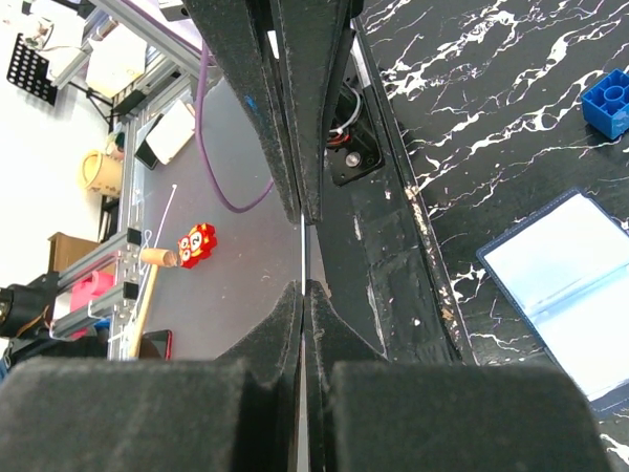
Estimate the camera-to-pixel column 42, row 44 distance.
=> 45.2 in
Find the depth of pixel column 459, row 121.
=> 17.7 in
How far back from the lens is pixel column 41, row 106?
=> 94.8 in
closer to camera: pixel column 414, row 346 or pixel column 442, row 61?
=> pixel column 414, row 346
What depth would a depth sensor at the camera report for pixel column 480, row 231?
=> 15.7 in
